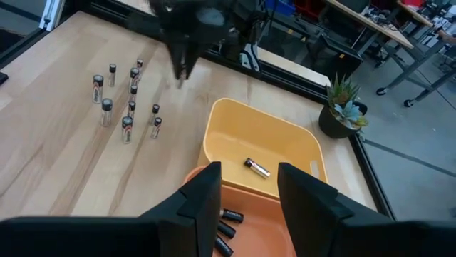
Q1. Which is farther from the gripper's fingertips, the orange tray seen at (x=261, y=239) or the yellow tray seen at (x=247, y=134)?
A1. the yellow tray

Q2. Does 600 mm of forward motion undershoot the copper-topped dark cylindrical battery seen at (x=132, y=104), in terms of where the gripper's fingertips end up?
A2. no

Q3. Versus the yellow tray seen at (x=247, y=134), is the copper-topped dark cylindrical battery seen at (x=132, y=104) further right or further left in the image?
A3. left

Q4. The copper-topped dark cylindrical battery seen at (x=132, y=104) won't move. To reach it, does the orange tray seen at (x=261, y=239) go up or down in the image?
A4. up

